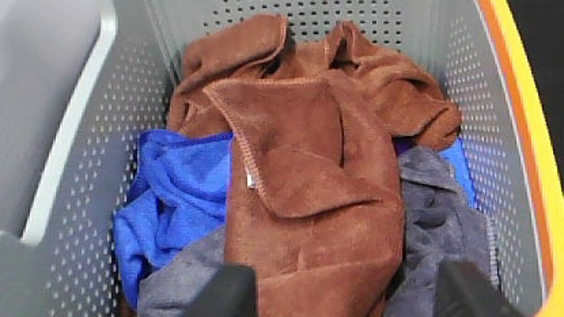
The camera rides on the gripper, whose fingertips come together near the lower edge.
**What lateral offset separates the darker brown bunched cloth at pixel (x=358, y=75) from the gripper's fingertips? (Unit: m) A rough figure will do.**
0.02 metres to the right.

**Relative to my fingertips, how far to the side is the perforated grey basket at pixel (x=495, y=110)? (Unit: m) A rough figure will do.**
0.10 metres to the right.

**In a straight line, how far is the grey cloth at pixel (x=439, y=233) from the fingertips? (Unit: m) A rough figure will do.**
About 0.33 metres.

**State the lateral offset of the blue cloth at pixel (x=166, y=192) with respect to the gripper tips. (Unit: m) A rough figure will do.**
0.12 metres to the left.

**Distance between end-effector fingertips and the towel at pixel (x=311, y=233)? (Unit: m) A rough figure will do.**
About 0.30 metres.

